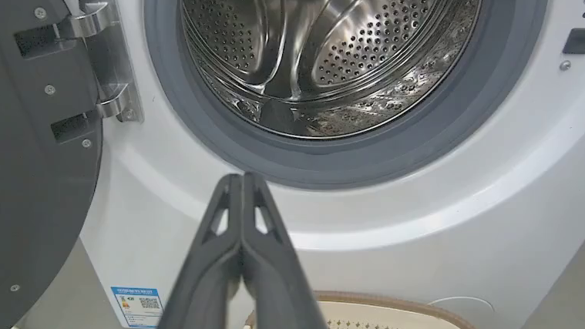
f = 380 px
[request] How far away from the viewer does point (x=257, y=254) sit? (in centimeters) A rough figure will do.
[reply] approx. 8cm
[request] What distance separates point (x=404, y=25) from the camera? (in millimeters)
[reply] approx. 703mm
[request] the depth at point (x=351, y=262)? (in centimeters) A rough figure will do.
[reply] approx. 48cm
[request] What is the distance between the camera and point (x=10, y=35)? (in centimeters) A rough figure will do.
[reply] approx. 24cm
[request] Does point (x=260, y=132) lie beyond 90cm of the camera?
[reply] no
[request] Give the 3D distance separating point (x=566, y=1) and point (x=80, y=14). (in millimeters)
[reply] approx. 407mm
